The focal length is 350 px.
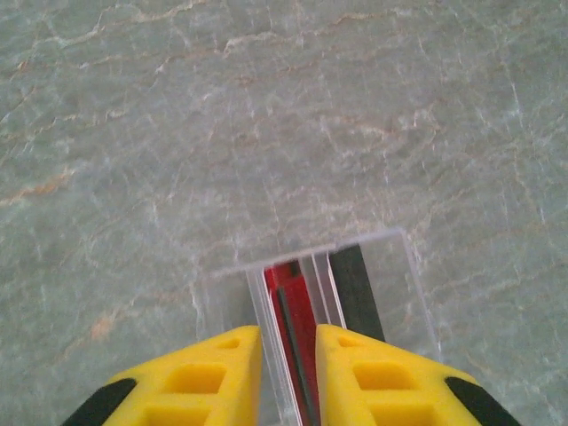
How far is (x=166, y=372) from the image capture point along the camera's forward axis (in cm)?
6.7

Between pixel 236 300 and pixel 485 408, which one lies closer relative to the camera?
pixel 485 408

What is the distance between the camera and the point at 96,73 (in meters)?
0.240

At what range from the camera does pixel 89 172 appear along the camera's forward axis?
0.232 metres

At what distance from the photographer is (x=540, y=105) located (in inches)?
9.57

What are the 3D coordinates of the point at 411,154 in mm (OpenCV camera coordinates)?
(85, -38, 237)

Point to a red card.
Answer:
[286,288]

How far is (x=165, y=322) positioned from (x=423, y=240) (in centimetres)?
17.7

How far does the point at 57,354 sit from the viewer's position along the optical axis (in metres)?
0.218

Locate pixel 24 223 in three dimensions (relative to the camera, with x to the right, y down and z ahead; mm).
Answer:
(-174, 9, 227)

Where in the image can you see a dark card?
(355,284)

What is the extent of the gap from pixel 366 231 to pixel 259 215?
7.1cm

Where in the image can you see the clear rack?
(390,275)

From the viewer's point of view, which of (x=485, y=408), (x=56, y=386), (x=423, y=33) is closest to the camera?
(x=485, y=408)

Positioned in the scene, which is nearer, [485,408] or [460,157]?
[485,408]

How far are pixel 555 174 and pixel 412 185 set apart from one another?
0.101m

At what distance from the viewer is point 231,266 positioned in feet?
0.742

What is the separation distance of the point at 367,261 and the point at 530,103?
0.162m

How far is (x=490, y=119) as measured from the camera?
9.49 inches

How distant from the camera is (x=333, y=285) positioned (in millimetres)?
221
